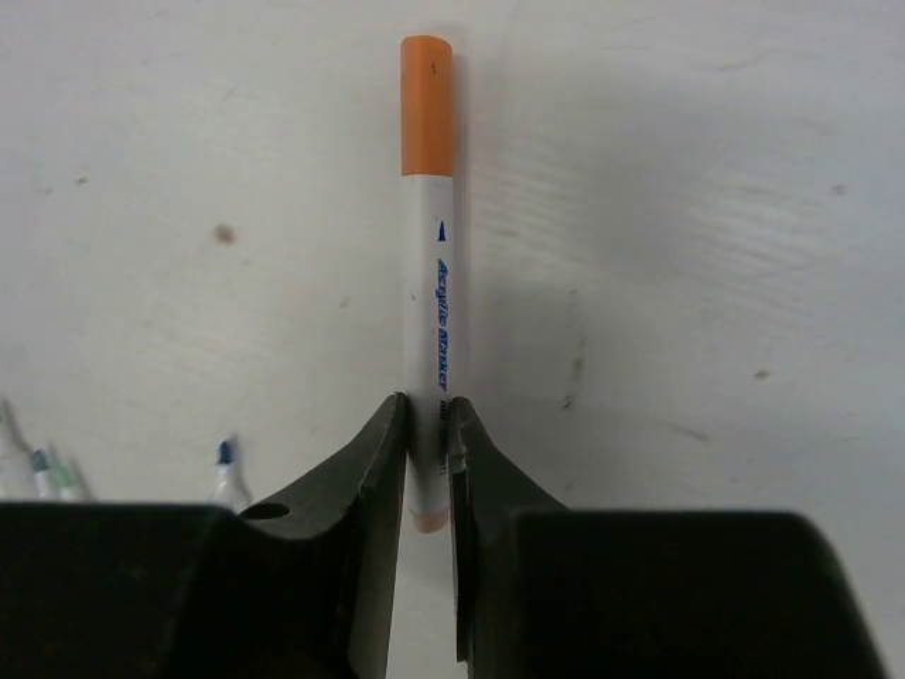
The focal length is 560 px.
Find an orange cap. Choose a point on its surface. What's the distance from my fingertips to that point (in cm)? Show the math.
Where the fingertips would meet: pixel (429, 409), depth ≈ 14.9 cm
Orange cap: pixel (429, 119), depth ≈ 12.8 cm
Ahead = object depth - fingertip depth = 12.8 - 14.9 = -2.1 cm
Right of the fingertips ≈ 0.1 cm
Down from the fingertips ≈ -7.0 cm
Total distance = √(ahead² + right² + down²) = √((-2.1)² + 0.1² + (-7.0)²) = 7.3 cm
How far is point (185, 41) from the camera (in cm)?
15.7
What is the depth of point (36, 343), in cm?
19.8
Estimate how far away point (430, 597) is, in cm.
17.6
